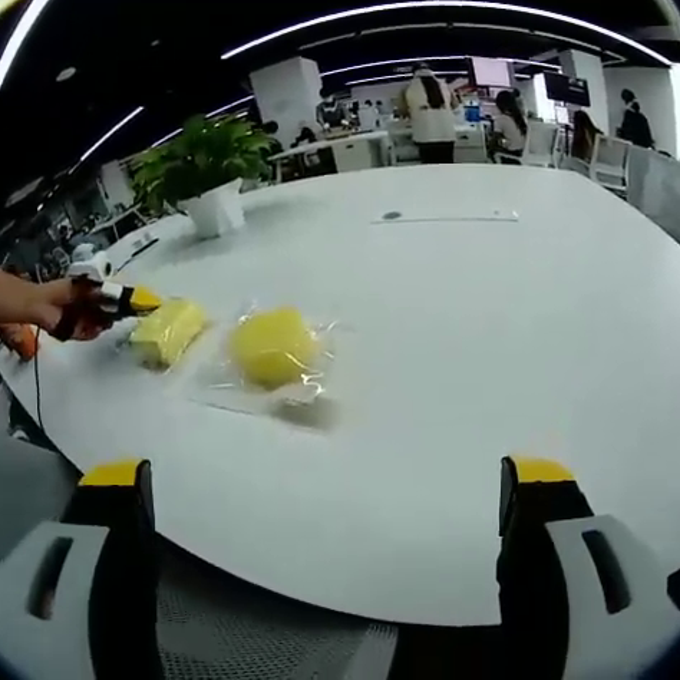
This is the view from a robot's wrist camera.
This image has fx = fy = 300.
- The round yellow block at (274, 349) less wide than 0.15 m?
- Yes
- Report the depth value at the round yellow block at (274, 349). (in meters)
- 0.265 m
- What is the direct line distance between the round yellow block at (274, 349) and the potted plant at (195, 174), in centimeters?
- 58.8 cm
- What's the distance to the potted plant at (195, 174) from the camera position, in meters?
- 0.611 m
